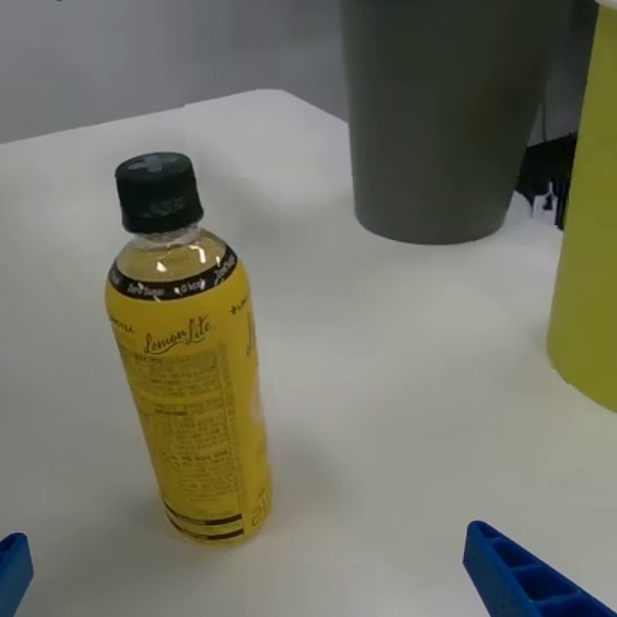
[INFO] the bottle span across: 5.8 cm
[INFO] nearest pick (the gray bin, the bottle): the bottle
